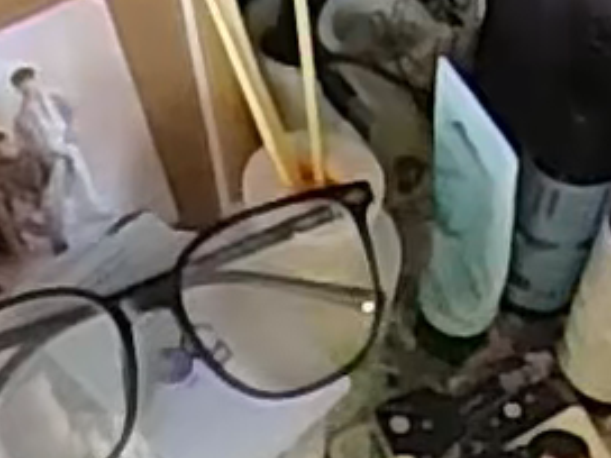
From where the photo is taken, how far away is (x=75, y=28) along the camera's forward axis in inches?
20.34

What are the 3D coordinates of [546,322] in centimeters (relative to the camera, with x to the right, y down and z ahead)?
(9.0, 3.4, 58.6)

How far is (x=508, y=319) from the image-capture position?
59.5 cm

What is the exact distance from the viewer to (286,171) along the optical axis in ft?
1.586

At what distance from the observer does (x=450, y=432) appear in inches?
21.62

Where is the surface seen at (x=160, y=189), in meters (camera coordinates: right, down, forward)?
(-0.052, -0.014, 0.558)

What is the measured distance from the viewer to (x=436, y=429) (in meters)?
0.549

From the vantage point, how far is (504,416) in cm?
55.7

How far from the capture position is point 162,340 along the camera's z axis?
0.449 m

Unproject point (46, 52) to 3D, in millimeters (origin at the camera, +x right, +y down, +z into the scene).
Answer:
(-86, -59, 518)

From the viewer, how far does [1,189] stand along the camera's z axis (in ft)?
1.751

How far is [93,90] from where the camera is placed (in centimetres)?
53.1
